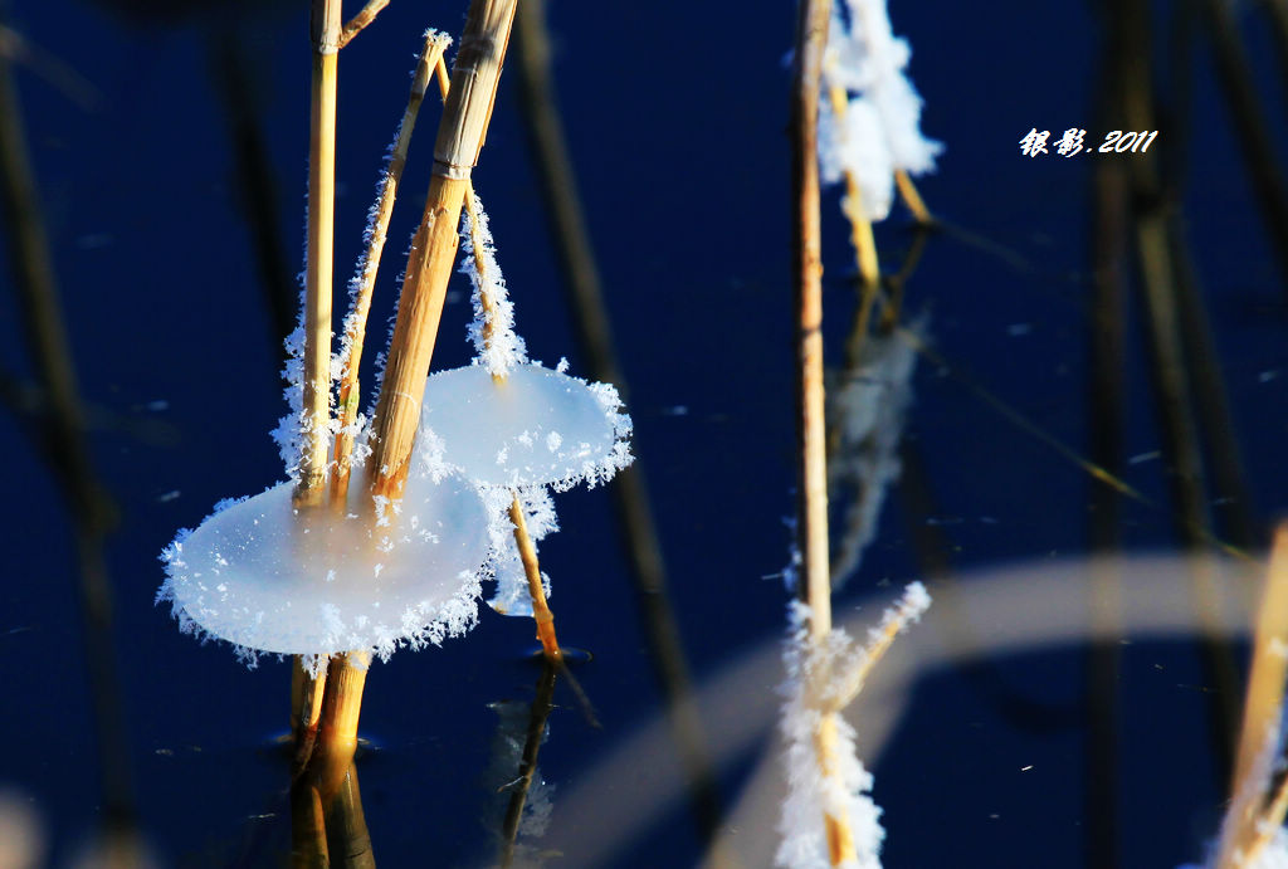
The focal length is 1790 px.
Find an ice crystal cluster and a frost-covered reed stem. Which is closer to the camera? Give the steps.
Ice crystal cluster: at (416, 532), depth ≈ 26.3 cm
Frost-covered reed stem: at (499, 377), depth ≈ 30.3 cm
Compare the depths: 26.3 < 30.3
Closer to the camera: ice crystal cluster
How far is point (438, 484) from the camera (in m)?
0.27
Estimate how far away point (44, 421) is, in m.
0.42
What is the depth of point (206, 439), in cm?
41.7
